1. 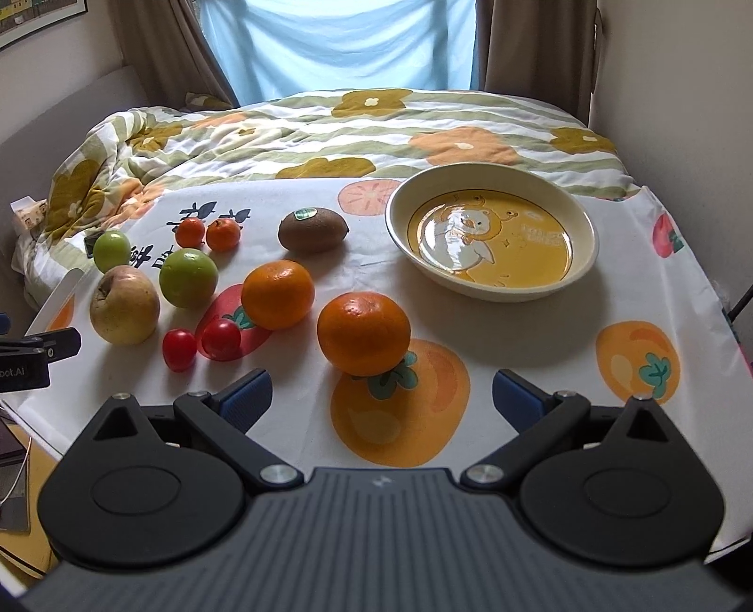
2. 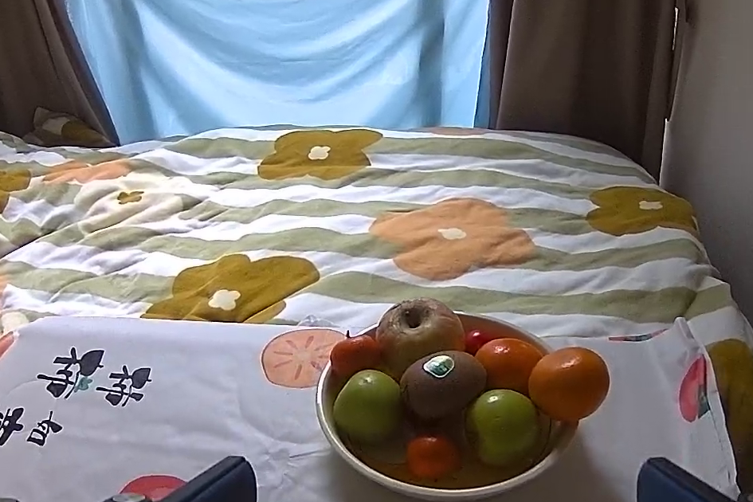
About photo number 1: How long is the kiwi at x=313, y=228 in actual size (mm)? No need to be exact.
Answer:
67 mm
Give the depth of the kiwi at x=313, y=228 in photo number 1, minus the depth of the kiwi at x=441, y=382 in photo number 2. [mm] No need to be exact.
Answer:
-99 mm
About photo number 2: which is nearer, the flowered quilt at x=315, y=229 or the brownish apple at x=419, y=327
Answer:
The brownish apple
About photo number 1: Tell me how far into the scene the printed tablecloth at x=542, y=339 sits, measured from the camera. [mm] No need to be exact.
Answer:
250 mm
